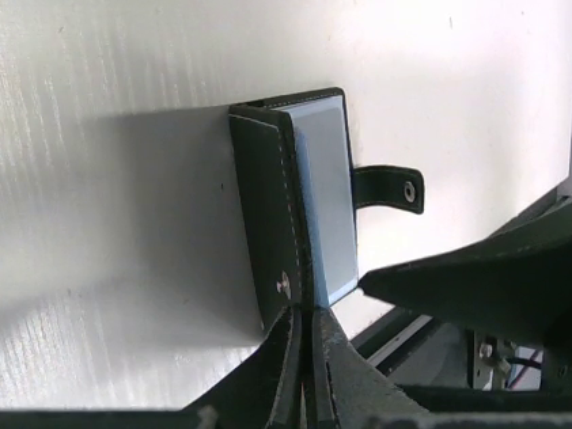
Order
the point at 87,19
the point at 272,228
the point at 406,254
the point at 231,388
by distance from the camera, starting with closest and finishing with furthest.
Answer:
the point at 231,388, the point at 87,19, the point at 272,228, the point at 406,254

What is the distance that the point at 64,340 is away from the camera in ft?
0.533

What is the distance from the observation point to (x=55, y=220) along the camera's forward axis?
6.22 inches

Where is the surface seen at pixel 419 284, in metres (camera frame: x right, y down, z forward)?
(0.052, 0.027, 0.205)

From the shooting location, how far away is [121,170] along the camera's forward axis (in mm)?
174

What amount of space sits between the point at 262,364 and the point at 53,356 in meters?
0.090

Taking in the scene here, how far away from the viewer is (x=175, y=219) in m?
0.192

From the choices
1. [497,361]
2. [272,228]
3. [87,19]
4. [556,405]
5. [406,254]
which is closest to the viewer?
[556,405]

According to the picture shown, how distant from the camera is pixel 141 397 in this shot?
187 millimetres

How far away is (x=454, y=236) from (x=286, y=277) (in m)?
0.231

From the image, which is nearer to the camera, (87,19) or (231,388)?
(231,388)

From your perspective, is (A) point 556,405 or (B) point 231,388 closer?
(B) point 231,388

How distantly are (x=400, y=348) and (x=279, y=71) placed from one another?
0.666 ft

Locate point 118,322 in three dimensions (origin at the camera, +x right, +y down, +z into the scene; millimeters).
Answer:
(-55, 35, 177)

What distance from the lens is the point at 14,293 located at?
0.492 feet

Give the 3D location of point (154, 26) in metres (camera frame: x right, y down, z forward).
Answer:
(-0.042, -0.060, 0.178)

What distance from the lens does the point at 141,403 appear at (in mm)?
187

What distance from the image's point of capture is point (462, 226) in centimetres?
39.9

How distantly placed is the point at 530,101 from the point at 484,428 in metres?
0.533

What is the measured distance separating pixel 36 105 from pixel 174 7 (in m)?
0.060

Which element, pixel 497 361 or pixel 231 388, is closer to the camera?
pixel 231 388

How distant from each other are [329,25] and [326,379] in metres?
0.197

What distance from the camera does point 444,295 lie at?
204mm
